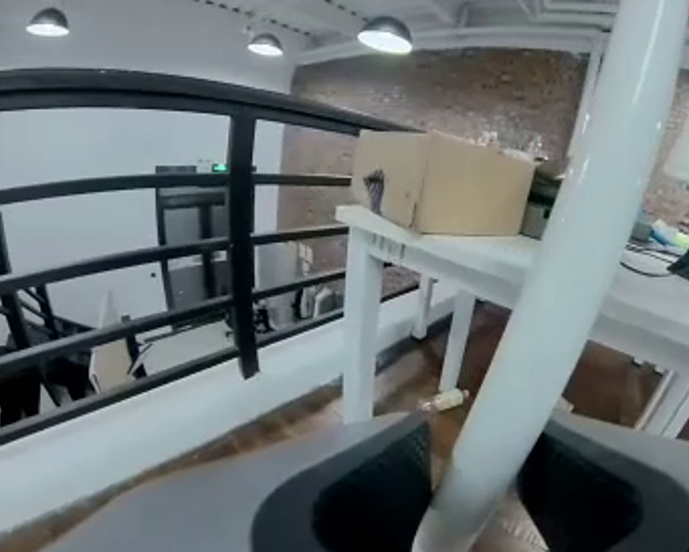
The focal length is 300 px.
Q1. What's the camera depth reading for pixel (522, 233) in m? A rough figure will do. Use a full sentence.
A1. The scene depth at pixel (522, 233) is 0.5 m.

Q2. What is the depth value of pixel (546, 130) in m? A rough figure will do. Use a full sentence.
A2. Seen from the camera, pixel (546, 130) lies at a depth of 2.5 m.

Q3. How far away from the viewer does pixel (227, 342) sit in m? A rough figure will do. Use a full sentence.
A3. The scene depth at pixel (227, 342) is 6.2 m.

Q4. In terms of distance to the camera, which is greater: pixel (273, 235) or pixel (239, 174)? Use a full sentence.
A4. Measured from the camera, the farther of pixel (273, 235) and pixel (239, 174) is pixel (273, 235).

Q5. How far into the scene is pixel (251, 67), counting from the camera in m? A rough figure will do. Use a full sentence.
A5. The image puts pixel (251, 67) at a depth of 5.3 m.

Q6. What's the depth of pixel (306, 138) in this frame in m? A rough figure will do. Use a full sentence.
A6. Looking through the camera, pixel (306, 138) is about 5.8 m away.

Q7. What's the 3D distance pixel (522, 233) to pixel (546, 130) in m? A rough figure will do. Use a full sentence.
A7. Between pixel (522, 233) and pixel (546, 130), the distance is 3.0 m.

